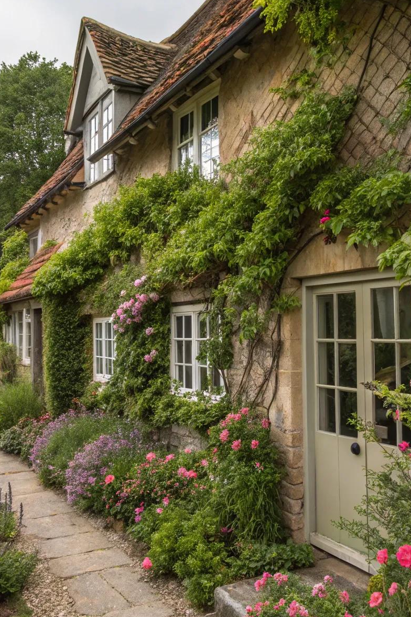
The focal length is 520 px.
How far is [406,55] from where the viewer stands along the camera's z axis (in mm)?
3978

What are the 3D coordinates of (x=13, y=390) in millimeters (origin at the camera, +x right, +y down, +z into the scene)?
(-4187, 1775, 11318)

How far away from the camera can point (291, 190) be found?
15.3 ft

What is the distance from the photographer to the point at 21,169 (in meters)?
31.1

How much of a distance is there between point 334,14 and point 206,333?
12.1 ft

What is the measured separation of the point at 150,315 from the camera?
25.1ft

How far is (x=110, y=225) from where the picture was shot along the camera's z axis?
28.3ft

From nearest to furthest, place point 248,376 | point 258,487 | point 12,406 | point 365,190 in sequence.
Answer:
point 365,190 < point 258,487 < point 248,376 < point 12,406

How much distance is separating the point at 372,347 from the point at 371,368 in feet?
0.55

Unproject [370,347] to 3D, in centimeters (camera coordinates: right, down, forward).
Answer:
(137, 32, 428)

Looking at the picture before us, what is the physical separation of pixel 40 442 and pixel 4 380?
5.76 metres

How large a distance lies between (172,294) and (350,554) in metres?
4.02

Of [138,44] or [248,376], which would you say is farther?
[138,44]

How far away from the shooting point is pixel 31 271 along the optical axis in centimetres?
1347

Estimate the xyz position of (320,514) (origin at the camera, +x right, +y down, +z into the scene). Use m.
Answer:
(1.06, 1.90, 4.85)

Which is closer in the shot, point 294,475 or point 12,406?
point 294,475

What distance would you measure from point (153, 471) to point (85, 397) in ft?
14.3

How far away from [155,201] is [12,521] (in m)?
4.60

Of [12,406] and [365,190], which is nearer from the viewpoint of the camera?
[365,190]

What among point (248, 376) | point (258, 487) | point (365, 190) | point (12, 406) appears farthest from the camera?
point (12, 406)

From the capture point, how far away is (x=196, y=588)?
4237mm

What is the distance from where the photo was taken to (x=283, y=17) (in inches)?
178

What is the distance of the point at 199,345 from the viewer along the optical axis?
679 cm
